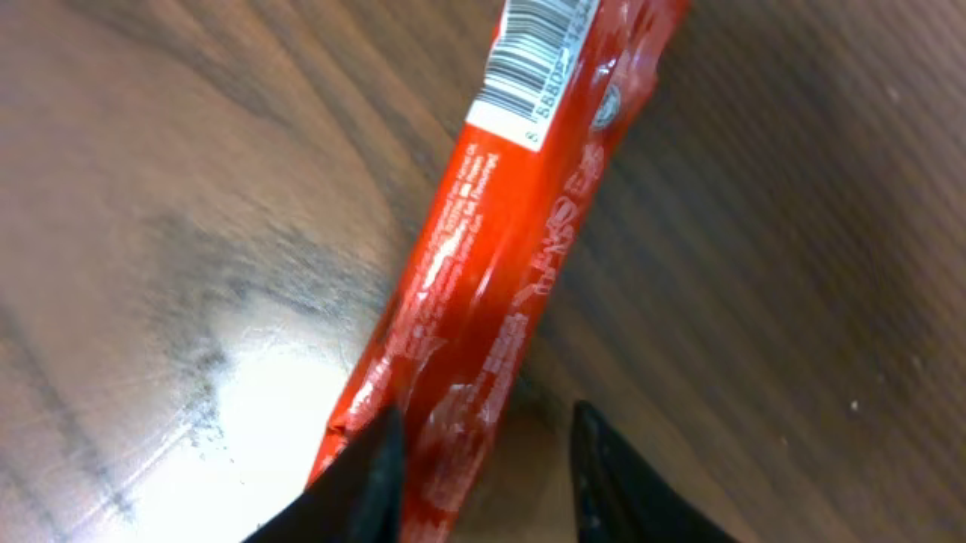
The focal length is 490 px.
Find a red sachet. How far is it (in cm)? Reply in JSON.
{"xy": [568, 82], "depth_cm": 8.5}
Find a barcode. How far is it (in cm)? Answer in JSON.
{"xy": [545, 24], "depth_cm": 8.6}
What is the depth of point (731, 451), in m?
0.105
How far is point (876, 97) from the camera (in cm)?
10.6
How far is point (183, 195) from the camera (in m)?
0.097
